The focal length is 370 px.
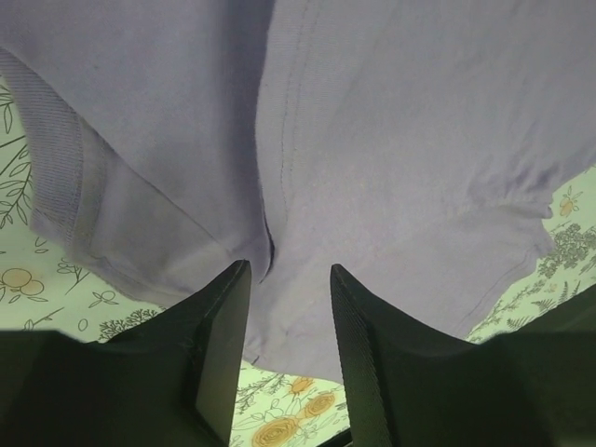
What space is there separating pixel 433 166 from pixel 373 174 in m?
0.04

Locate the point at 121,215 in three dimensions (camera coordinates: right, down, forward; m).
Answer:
(-0.071, -0.005, 0.152)

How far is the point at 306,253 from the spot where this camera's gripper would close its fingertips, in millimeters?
56

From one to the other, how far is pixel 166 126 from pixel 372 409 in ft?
0.40

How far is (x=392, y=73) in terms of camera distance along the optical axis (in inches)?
6.72

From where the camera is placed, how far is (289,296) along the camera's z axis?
0.705 feet

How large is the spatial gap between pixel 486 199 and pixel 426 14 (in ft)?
0.43

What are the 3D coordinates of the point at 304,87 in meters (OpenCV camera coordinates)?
(0.006, -0.059, 0.155)

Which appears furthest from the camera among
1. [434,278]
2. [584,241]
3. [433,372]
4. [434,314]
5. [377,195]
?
[584,241]

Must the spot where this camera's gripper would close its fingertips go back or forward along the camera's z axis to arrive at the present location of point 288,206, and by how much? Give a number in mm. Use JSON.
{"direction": "forward", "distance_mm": 35}

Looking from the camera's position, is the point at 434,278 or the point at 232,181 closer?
the point at 232,181

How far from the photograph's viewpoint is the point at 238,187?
0.550 ft

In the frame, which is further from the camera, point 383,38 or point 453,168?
point 453,168

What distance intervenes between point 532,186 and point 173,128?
24.2 cm

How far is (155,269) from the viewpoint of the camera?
0.17 metres

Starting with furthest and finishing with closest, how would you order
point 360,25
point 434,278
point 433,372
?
point 434,278 → point 360,25 → point 433,372

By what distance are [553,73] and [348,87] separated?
0.455 feet

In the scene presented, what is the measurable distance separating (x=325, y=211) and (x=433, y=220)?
8.2cm

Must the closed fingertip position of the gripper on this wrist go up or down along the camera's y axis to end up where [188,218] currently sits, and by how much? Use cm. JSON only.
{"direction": "up", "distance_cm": 2.2}

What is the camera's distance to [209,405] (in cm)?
7.9

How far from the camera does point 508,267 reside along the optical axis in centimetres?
29.6

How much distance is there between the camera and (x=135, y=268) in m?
0.16

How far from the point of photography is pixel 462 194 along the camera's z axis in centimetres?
23.2

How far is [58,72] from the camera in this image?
12.2 cm

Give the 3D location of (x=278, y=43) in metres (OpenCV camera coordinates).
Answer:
(-0.005, -0.072, 0.142)

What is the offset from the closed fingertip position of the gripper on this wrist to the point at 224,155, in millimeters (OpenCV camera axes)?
(-27, -49, 8)

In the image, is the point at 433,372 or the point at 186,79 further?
the point at 186,79
